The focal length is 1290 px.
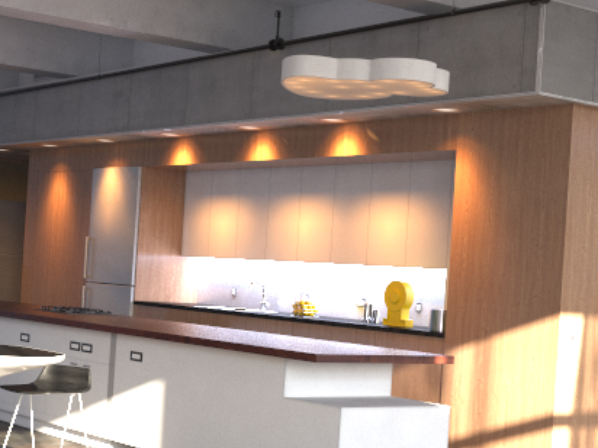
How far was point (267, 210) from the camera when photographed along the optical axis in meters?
12.5

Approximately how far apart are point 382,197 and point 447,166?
31.5 inches

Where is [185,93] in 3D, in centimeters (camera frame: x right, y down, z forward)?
(-106, -120, 1188)

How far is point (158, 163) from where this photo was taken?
1306 centimetres

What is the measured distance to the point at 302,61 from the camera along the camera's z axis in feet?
26.4

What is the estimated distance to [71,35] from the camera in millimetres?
14152

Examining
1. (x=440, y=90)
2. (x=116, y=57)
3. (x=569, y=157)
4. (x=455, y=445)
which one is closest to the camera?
(x=440, y=90)

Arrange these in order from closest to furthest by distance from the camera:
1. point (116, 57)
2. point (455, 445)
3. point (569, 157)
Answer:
point (569, 157)
point (455, 445)
point (116, 57)

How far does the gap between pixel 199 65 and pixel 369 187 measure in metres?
1.93

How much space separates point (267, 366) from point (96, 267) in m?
6.10

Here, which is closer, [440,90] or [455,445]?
[440,90]

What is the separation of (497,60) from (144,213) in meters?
5.38

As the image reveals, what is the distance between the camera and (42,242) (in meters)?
14.9

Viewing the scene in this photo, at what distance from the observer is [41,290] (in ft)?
48.6

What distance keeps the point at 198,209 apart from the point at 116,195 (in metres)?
0.89

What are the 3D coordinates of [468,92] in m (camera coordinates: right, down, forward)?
(1.18, -0.92, 9.11)

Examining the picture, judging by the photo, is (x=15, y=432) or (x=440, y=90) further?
(x=15, y=432)

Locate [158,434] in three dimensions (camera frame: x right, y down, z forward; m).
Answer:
(-0.98, 1.47, 8.92)

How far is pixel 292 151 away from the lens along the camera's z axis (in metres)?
11.4

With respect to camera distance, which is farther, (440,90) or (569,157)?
(569,157)

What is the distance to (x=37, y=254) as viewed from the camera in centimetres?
1497

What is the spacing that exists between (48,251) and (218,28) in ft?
13.7

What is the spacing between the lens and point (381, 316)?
1149 cm
